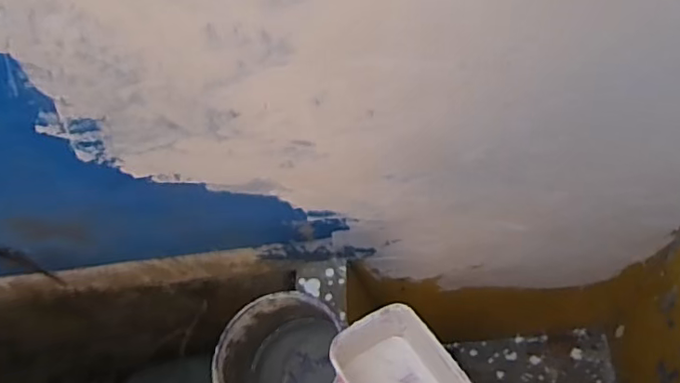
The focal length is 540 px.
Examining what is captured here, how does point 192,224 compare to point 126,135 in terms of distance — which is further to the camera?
point 192,224

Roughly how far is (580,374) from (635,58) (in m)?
1.221

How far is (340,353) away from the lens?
61.9 centimetres

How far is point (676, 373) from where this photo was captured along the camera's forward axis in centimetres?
100.3

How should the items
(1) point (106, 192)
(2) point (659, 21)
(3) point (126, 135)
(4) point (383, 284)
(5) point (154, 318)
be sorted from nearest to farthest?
(2) point (659, 21) → (3) point (126, 135) → (1) point (106, 192) → (4) point (383, 284) → (5) point (154, 318)

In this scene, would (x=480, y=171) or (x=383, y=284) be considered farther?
(x=383, y=284)

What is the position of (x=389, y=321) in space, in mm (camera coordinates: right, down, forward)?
(64, 161, 664)

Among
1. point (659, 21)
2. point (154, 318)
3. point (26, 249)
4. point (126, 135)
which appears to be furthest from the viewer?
point (154, 318)

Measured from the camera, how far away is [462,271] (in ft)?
3.479

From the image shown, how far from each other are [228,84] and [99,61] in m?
0.113

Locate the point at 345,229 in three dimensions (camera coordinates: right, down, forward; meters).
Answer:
(0.015, 0.063, 0.898)

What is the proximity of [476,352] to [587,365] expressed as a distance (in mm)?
336

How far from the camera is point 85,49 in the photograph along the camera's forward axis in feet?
1.808

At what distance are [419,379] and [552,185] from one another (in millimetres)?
347

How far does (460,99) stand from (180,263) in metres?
0.631

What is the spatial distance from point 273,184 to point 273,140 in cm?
10.4

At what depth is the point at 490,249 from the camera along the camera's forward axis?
38.35 inches

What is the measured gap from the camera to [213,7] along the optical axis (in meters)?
0.508

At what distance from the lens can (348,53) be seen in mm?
535

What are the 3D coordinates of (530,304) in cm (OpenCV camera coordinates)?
(58.4, 34.7, 156.5)

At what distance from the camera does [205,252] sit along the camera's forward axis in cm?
98.7

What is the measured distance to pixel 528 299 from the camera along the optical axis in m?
1.565

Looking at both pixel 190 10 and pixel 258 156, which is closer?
pixel 190 10
